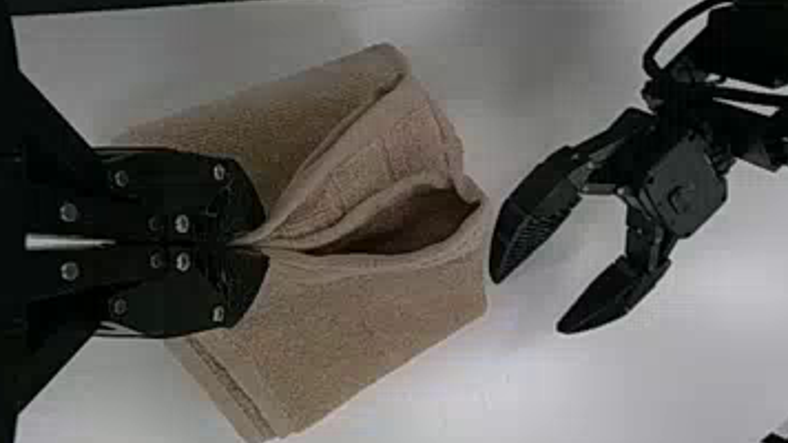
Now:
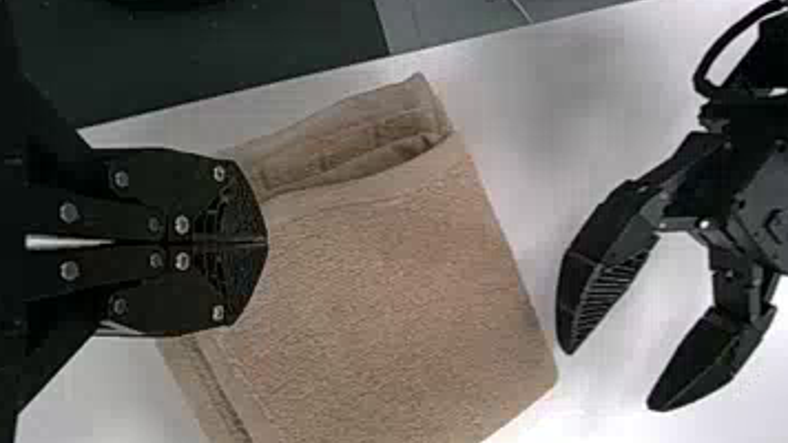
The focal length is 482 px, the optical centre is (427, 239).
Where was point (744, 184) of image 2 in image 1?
[656, 164]
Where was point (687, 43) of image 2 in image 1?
[661, 23]
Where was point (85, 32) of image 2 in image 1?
out of view
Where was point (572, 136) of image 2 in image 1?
[533, 93]
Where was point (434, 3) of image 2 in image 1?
out of view
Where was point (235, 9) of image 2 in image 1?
out of view
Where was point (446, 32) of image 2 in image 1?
out of view
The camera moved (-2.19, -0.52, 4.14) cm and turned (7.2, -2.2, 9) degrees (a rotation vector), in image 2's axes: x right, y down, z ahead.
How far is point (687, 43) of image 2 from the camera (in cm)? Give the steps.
Match in image 1: (661, 23)
Lens distortion: small
Corrected for the turn = (661, 23) rotated by (-7.2, 2.2, -9) degrees = (640, 55)
Disparity in x = 640 − 687 = -47 px
Pixels from centre = 640 − 427 = 213 px
Depth = (focal length × move right − pixels from centre × move ahead) / disparity = (482 × (-2.19) − 213 × 4.14) / (-47) = (-1055.58 − 881.82) / (-47) = -1937.4 / (-47) = 41.2 cm
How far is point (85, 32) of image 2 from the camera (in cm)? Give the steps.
Match in image 1: out of view, so can't triangulate
Depth ≈ 60.8 cm
